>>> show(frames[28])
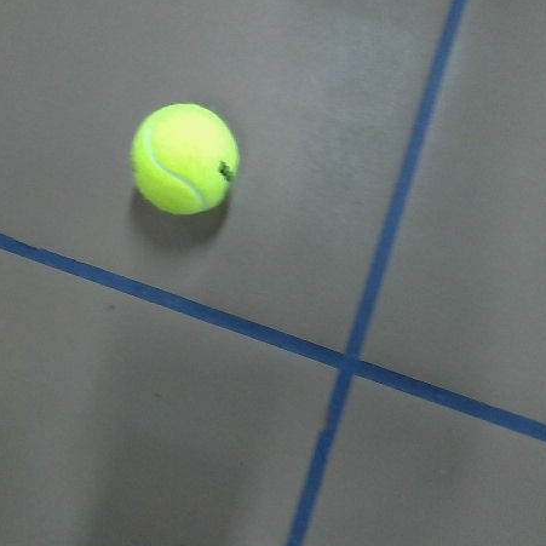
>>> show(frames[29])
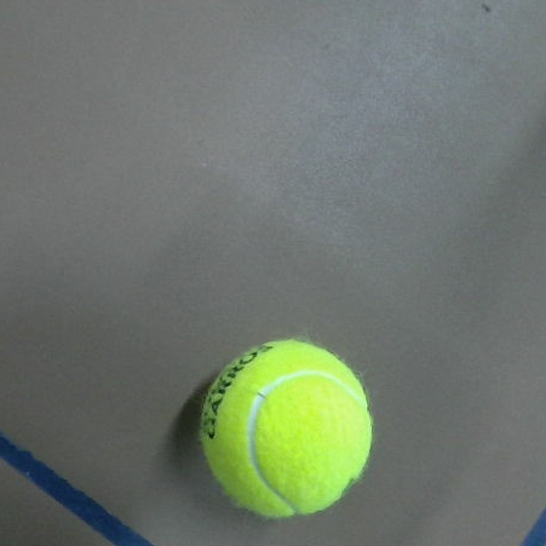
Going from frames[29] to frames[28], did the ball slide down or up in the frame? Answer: Up.
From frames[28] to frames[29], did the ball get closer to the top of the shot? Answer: No.
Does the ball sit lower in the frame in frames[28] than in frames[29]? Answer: No.
